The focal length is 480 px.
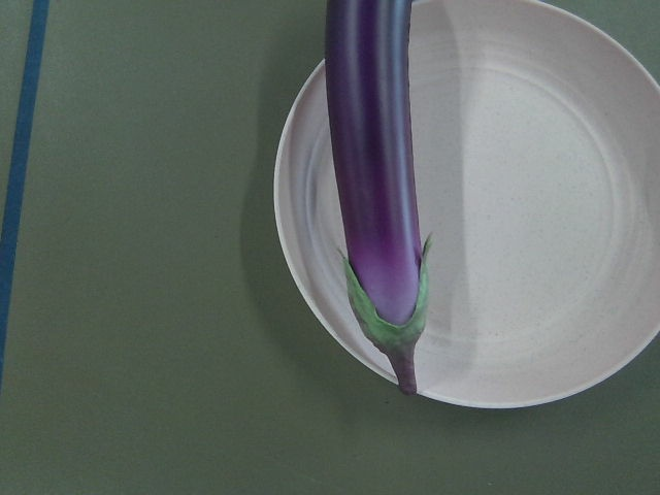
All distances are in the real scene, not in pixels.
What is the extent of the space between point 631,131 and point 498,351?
148mm

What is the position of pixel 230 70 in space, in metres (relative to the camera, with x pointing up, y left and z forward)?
(0.110, 0.061, 0.295)

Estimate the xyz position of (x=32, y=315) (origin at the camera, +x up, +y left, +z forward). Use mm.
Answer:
(-37, 171, 275)

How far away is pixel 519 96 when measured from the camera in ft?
0.94

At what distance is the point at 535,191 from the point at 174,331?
223mm

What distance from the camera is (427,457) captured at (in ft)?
0.86

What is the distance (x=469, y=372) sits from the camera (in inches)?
9.96

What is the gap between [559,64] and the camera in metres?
0.28

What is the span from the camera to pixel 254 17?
11.80 inches

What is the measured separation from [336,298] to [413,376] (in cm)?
5.6

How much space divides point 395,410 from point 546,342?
0.09 m

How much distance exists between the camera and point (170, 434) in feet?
0.87

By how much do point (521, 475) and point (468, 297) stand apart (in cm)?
10.1

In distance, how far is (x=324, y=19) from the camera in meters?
0.30

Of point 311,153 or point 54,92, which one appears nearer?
point 311,153

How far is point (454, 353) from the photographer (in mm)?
261

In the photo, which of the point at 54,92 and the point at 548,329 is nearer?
the point at 548,329

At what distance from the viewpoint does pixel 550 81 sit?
28.5cm

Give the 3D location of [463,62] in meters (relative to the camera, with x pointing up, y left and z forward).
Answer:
(0.113, -0.080, 0.287)

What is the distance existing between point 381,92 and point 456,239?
0.314 ft
